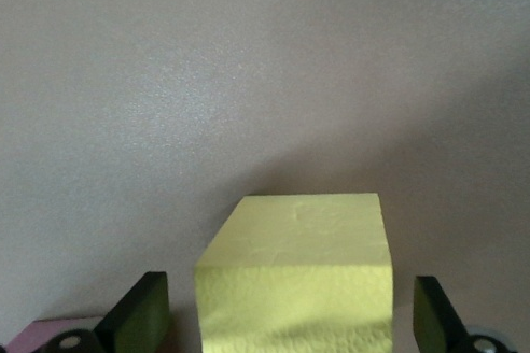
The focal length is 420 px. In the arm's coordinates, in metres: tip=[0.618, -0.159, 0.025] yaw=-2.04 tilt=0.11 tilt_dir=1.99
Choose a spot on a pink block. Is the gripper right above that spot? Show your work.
Pink block: pixel (38, 333)
Going straight down, the gripper lands at: (291, 296)
Gap right in the picture ≈ -0.128 m
Gap up in the picture ≈ -0.037 m
Picture right, in the arm's axes = (cos(yaw), sin(yaw)) = (cos(-2.04), sin(-2.04)) = (-0.452, -0.892)
Picture up, in the arm's axes = (-sin(yaw), cos(yaw)) = (0.892, -0.452)
Move = gap right · picture right + gap up · picture up = -0.128 · (-0.452, -0.892) + (-0.037) · (0.892, -0.452) = (0.025, 0.131) m
Goal = tip + move = (0.618, -0.159) + (0.025, 0.131) = (0.643, -0.028) m
Distance to move = √(0.025² + 0.131²) = 0.133 m
Lined up (within 0.02 m)? 0.133 ≥ 0.02, so no
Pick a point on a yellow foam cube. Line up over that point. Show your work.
Yellow foam cube: pixel (294, 282)
Going straight down, the gripper lands at: (291, 296)
Gap right in the picture ≈ 0.006 m
Gap up in the picture ≈ 0.026 m
Picture right, in the arm's axes = (cos(yaw), sin(yaw)) = (cos(-2.04), sin(-2.04)) = (-0.452, -0.892)
Picture up, in the arm's axes = (-sin(yaw), cos(yaw)) = (0.892, -0.452)
Move = gap right · picture right + gap up · picture up = 0.006 · (-0.452, -0.892) + 0.026 · (0.892, -0.452) = (0.020, -0.017) m
Goal = tip + move = (0.618, -0.159) + (0.020, -0.017) = (0.638, -0.176) m
Distance to move = √(0.020² + (-0.017)²) = 0.026 m
Lined up to begin with (within 0.02 m)? 0.026 ≥ 0.02, so no
